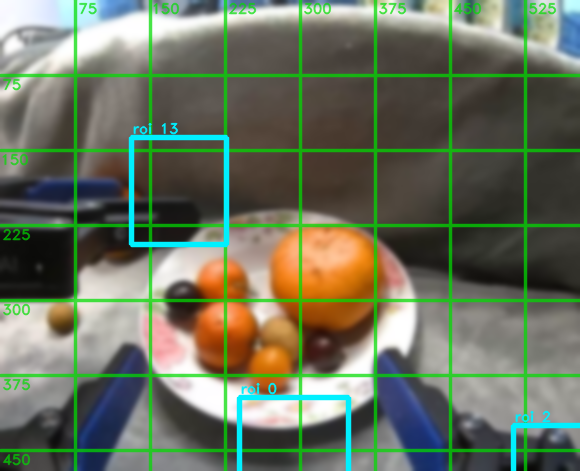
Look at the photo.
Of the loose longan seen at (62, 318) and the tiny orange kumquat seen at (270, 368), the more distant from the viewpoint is the loose longan.
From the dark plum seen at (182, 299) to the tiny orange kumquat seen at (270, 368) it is 2.9 in.
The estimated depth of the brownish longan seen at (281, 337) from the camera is 7.4 in.
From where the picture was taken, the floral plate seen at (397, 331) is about 7.5 in away.
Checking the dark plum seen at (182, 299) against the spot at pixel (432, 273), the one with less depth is the dark plum seen at (182, 299).
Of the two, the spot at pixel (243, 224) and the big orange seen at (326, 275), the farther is the spot at pixel (243, 224).
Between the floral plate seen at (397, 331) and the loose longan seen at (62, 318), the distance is 9.5 in.
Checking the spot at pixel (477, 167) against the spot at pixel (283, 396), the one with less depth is the spot at pixel (283, 396).
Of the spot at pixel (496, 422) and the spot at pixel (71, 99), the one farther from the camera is the spot at pixel (71, 99).
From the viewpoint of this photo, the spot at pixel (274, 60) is 7.8 in away.
